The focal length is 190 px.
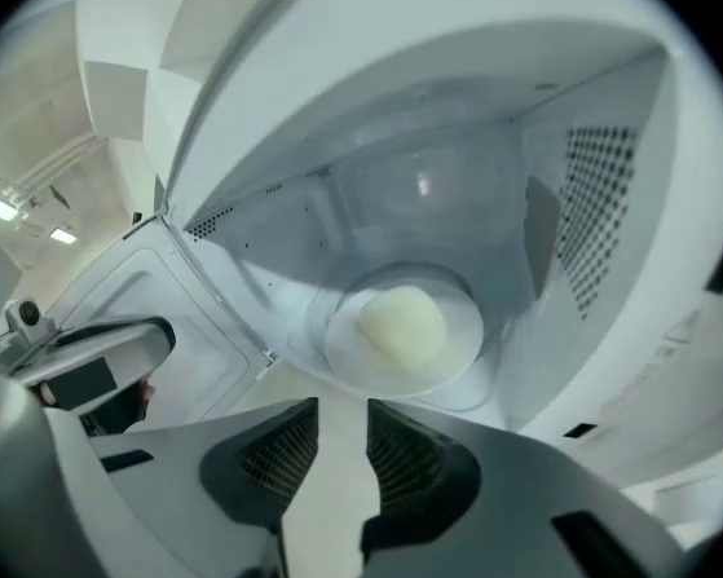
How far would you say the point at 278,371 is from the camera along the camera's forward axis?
0.887 feet

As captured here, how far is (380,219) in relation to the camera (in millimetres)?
336

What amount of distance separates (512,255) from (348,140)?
0.25 metres

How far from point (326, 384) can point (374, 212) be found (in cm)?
28.7

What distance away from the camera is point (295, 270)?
0.29 meters

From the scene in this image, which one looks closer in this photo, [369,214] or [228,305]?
[228,305]

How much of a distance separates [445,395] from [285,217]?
0.29m

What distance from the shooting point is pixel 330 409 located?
20.7 centimetres

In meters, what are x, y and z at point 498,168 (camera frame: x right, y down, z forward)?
(0.173, -0.153, 0.200)

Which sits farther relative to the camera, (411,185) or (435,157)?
(411,185)

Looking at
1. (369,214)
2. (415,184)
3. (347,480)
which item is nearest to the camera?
(347,480)

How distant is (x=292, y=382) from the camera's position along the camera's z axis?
0.827 ft

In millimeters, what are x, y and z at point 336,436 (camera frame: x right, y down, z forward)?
(-25, 160, 179)

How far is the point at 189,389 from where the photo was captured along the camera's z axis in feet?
0.56

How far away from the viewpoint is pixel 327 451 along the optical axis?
0.17 m

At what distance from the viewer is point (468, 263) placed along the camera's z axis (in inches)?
10.16

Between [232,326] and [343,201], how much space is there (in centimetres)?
27.5

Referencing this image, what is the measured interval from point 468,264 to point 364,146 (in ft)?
0.71

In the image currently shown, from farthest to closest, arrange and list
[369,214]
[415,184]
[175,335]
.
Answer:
[369,214] → [415,184] → [175,335]

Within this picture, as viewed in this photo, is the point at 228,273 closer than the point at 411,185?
Yes

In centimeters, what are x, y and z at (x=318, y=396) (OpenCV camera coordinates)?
(-5.4, 13.8, 22.6)

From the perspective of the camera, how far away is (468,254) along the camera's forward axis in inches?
10.60

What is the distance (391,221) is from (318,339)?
0.749ft
